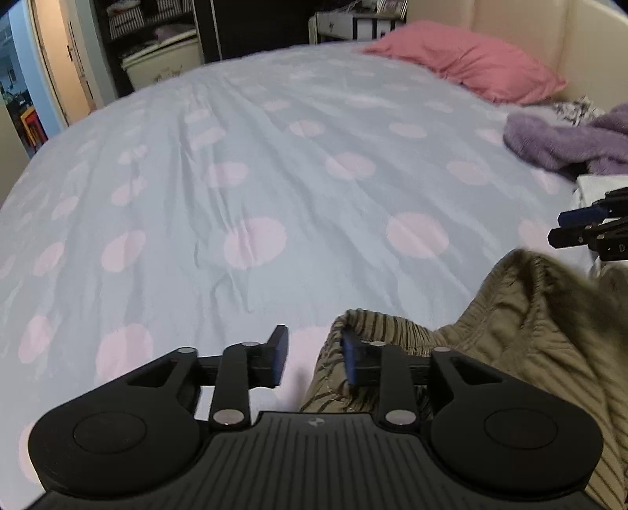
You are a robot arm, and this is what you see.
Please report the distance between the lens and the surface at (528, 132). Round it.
The depth of the surface at (528, 132) is 35 centimetres.
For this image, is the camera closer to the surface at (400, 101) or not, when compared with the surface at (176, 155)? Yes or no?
No
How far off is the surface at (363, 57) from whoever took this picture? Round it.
Along the camera's viewing axis, the surface at (363, 57) is 68 centimetres out.
